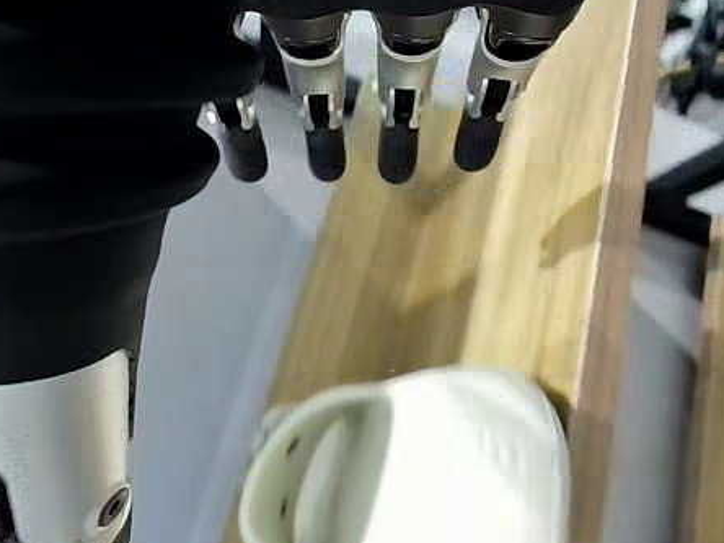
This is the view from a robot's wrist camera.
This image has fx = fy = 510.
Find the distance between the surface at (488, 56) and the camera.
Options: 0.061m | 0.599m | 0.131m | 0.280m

0.131m

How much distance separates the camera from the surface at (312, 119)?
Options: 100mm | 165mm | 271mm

165mm

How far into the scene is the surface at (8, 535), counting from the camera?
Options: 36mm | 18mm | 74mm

74mm

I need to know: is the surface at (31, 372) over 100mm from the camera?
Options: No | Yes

No

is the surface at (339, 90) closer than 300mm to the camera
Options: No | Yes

Yes

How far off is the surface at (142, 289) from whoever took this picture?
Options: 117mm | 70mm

70mm

